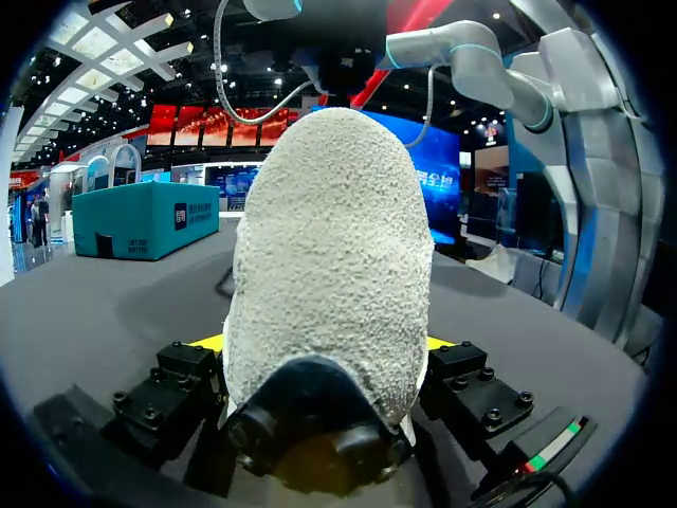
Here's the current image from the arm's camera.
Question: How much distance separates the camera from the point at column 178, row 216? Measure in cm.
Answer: 38.3 cm

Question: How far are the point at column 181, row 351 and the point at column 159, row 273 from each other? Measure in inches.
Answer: 10.8 in

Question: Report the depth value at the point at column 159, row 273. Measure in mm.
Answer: 261 mm

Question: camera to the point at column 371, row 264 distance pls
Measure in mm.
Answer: 63 mm

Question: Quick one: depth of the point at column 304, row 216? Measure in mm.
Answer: 65 mm

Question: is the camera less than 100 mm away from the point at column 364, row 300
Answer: Yes

